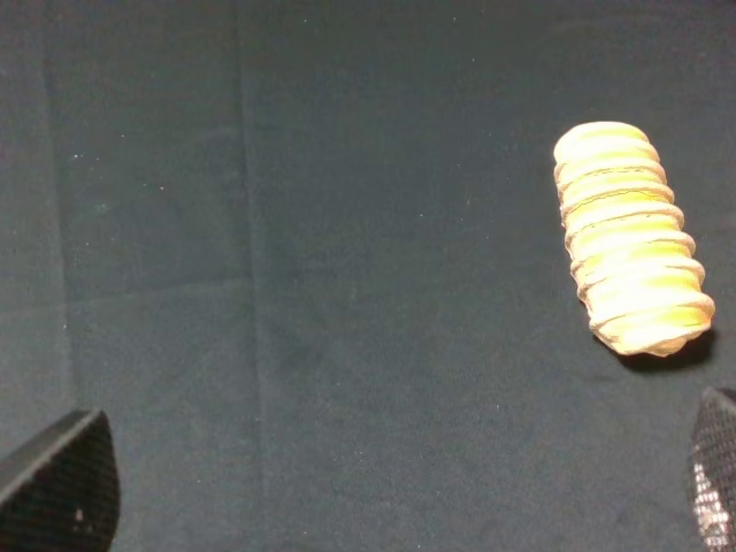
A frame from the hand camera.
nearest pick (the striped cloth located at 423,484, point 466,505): not in the image
